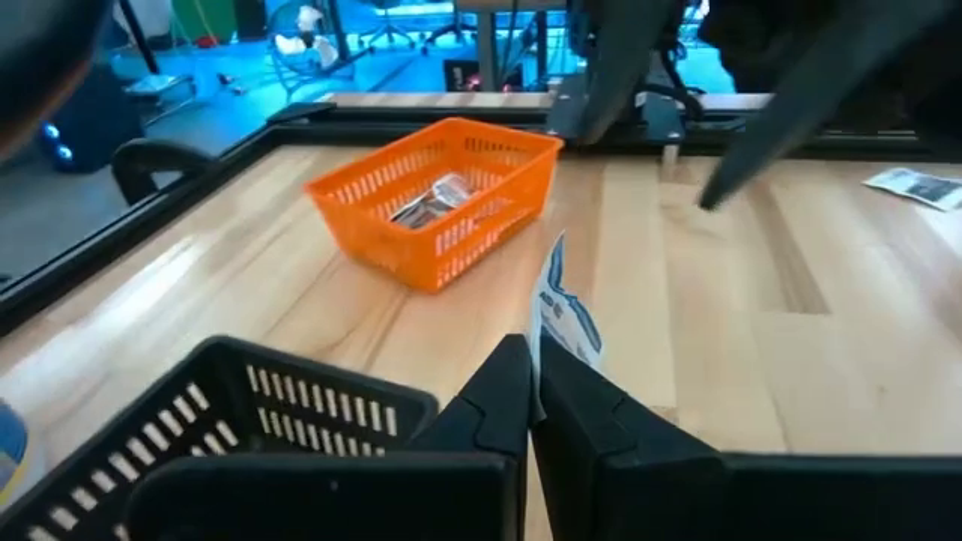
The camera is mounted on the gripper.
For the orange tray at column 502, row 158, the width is 17.6 cm.
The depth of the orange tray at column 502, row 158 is 40.1 cm.
